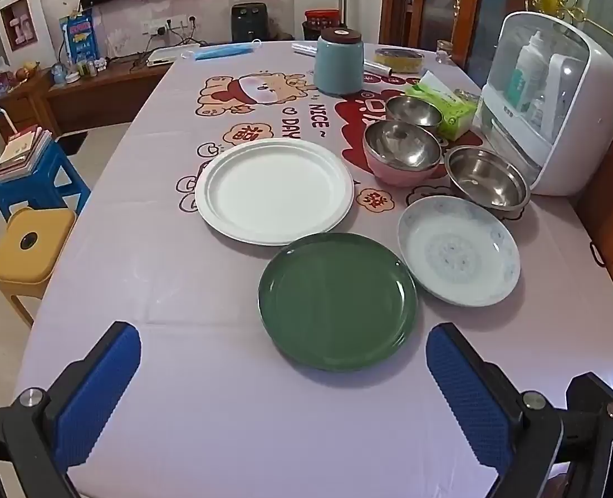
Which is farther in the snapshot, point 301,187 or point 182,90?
point 182,90

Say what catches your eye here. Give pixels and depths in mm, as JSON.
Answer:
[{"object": "tissue pack", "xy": [446, 105], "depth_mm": 572}, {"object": "green plate", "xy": [337, 299], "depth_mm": 376}, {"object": "white plate", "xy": [274, 190], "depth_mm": 492}, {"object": "white cabinet", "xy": [554, 96], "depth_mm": 380}, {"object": "blue-patterned plate", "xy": [457, 256], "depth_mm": 426}, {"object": "table", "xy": [225, 435], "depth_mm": 284}]

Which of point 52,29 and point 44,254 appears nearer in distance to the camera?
point 44,254

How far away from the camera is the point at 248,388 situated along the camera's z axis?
1.039ft

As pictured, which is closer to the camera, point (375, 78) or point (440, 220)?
point (440, 220)

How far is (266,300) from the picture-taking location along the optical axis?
368 millimetres

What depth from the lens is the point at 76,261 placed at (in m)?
0.399

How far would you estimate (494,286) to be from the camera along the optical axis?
1.274ft

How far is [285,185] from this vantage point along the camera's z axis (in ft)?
1.643

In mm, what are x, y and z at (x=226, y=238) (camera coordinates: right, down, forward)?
(-103, -13, 437)

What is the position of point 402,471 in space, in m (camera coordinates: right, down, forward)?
(0.094, 0.210, 0.265)

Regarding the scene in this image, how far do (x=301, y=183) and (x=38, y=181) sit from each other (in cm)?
106.5

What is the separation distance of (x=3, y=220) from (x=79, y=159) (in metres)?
0.631

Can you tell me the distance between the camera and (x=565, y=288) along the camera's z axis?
0.393 metres

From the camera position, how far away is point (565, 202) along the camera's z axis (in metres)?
0.508

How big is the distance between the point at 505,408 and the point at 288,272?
1.089ft

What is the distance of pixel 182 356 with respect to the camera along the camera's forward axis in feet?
1.089

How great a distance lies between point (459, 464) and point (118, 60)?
263.2cm
